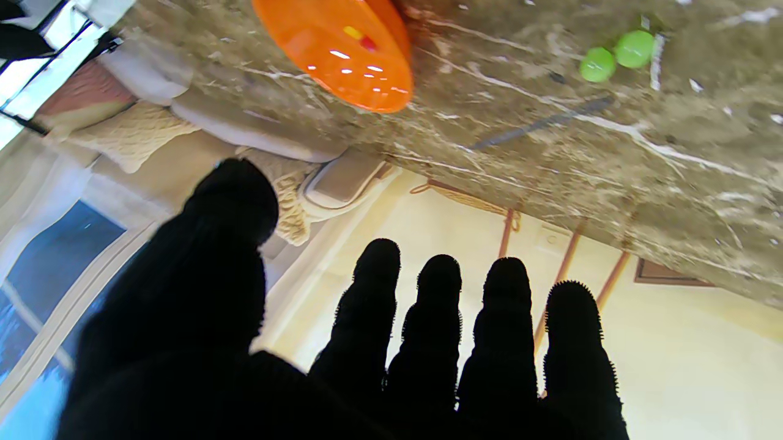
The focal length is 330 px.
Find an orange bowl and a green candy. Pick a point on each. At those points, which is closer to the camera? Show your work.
Orange bowl: pixel (341, 37), depth ≈ 29.4 cm
Green candy: pixel (596, 69), depth ≈ 21.5 cm
Depths: 21.5 < 29.4
Closer to the camera: green candy
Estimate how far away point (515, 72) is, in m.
0.261
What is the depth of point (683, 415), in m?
0.346
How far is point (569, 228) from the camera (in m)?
0.466
